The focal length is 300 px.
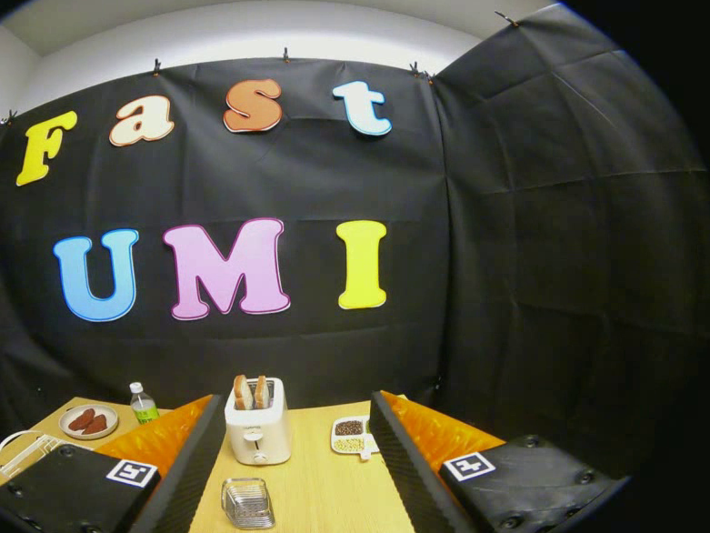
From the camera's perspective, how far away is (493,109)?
841 mm

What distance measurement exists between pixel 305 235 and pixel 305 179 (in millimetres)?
202

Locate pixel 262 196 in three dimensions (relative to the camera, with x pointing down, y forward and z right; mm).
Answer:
(-244, 832, -268)

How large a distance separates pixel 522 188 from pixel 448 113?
51.7 cm

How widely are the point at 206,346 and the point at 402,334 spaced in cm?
63.1

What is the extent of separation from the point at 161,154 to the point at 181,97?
0.871 feet

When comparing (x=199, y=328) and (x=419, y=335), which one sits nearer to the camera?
(x=199, y=328)

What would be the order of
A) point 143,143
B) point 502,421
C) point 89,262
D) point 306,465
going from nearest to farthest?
point 306,465, point 89,262, point 143,143, point 502,421

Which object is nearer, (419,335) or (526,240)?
(526,240)

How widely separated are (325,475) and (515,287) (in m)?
0.787

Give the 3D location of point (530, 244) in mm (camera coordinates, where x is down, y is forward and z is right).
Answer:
(-82, 795, 541)

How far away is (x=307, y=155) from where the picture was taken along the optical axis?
0.885 m

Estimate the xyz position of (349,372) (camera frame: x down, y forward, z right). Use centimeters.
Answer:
(39.2, 91.3, -0.7)

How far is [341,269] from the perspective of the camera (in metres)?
0.909

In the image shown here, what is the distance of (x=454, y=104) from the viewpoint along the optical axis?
1.009m

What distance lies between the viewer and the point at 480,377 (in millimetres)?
920

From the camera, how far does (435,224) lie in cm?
103.9

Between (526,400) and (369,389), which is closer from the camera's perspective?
(526,400)

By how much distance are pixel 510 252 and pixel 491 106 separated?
59.6 cm

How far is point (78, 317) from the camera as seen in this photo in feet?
2.035

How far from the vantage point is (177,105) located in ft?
2.384

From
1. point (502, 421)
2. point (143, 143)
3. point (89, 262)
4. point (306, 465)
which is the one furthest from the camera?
point (502, 421)

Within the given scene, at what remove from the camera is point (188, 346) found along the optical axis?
74.7 centimetres
